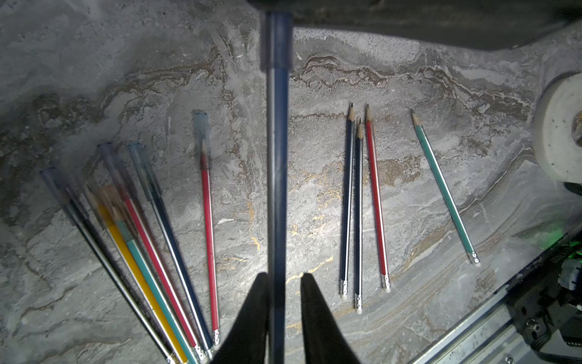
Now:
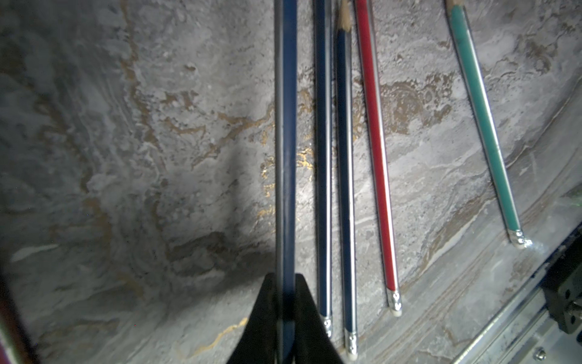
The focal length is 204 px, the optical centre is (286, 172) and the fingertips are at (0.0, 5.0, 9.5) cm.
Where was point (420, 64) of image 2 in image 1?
[400, 151]
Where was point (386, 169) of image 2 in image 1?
[380, 203]
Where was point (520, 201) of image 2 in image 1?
[476, 234]
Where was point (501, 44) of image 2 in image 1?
[450, 140]
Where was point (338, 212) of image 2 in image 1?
[353, 223]
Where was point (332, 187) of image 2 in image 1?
[351, 209]
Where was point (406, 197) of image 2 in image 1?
[393, 220]
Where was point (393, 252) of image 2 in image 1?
[384, 250]
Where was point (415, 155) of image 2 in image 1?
[398, 197]
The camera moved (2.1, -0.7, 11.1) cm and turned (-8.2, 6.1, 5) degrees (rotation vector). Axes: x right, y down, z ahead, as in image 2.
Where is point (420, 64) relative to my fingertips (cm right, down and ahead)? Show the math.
Match in image 1: (400, 151)
Lens distortion: small, but non-square pixels can throw off triangulation
Depth ≈ 11.0 cm
Right of the camera ≈ 7.3 cm
Down from the camera ≈ -5.5 cm
From the fingertips = (right, down, depth) − fingertips = (7.3, -5.5, 11.0) − (0.0, 5.0, 9.5) = (7.3, -10.5, 1.5) cm
Is that point where the fingertips would close? no
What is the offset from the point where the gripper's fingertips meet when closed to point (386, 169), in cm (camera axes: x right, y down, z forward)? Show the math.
Match in image 1: (380, 203)
Lens distortion: small
With the camera's turn undone = (380, 203) rotated by (8.2, -6.1, -5) degrees = (355, 166)
Parallax in x = 355 − 386 = -31 px
Pixels from centre = 355 − 286 = 69 px
Depth = (focal length × move right − pixels from centre × move ahead) ÷ parallax = (204 × 2.1 − 69 × 11.1) ÷ (-31) = (428.4 − 765.9) ÷ (-31) = -337.5 ÷ (-31) = 10.9 cm
Right of the camera = (x − centre x) × depth ÷ focal length = (386 − 286) × 10.9 ÷ 204 = 5.3 cm
Down from the camera = (y − centre y) × depth ÷ focal length = (169 − 172) × 10.9 ÷ 204 = -0.2 cm
From the fingertips = (right, down, depth) − fingertips = (5.3, -0.2, 10.9) − (0.0, 5.0, 9.5) = (5.3, -5.2, 1.4) cm
Is that point where the fingertips would close? no
